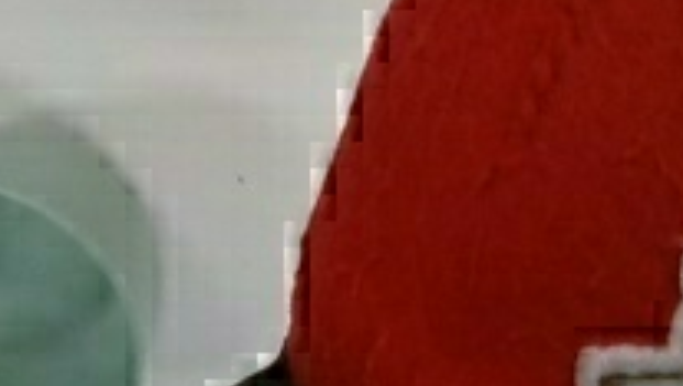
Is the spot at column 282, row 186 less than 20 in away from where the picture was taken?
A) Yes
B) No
A

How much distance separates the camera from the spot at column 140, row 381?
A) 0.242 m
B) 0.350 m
B

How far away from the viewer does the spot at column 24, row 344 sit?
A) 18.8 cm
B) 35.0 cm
B

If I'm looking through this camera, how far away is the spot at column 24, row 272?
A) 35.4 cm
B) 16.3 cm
A

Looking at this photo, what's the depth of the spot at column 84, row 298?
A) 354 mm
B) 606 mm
A

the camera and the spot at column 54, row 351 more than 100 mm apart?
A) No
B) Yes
B

